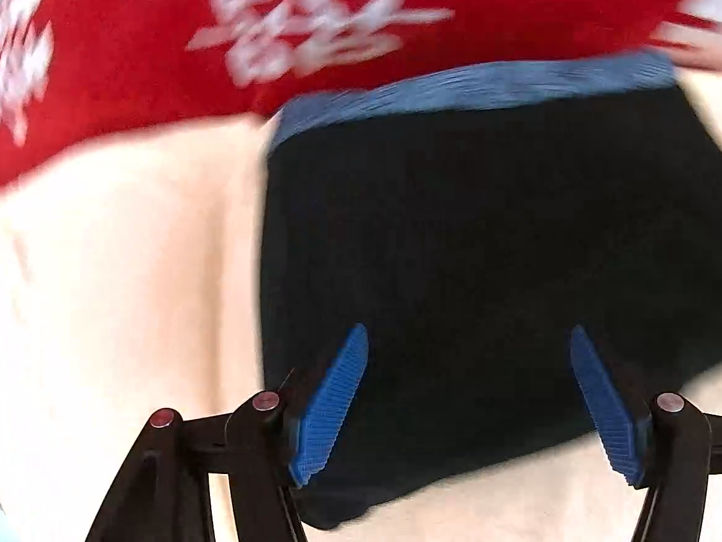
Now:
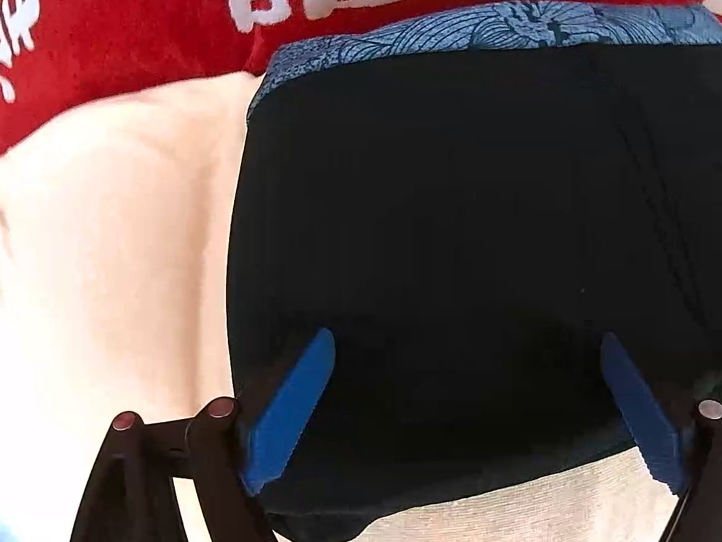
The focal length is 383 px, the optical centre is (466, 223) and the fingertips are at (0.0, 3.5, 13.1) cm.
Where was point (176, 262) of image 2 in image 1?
[194, 288]
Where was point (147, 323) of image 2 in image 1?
[167, 343]
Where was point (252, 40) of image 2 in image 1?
[254, 91]
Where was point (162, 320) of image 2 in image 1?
[181, 340]
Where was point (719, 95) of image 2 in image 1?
[671, 131]
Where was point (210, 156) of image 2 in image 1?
[221, 195]
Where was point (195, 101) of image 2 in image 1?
[203, 146]
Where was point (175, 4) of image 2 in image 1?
[180, 54]
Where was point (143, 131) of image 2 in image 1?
[154, 171]
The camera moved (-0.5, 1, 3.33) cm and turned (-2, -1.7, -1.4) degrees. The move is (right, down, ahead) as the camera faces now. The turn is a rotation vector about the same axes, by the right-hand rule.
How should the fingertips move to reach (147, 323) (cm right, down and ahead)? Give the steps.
In image 1: (167, 343)
Lens distortion: too large to triangulate
Depth ~ 15.5 cm
Right of the camera ~ -18.1 cm
Down from the camera ~ 5.7 cm
Offset = (right, down, depth) - fingertips = (-18.1, 5.7, 15.5) - (0.0, 3.5, 13.1) = (-18.1, 2.2, 2.4) cm
Would the fingertips close on that exact spot? no
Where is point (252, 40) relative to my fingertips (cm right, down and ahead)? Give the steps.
In image 1: (254, 91)
Lens distortion: too large to triangulate
Depth ~ 19.3 cm
Right of the camera ~ -13.5 cm
Down from the camera ~ -11.5 cm
Offset = (right, down, depth) - fingertips = (-13.5, -11.5, 19.3) - (0.0, 3.5, 13.1) = (-13.5, -15.0, 6.2) cm
Would the fingertips close on that exact spot? no
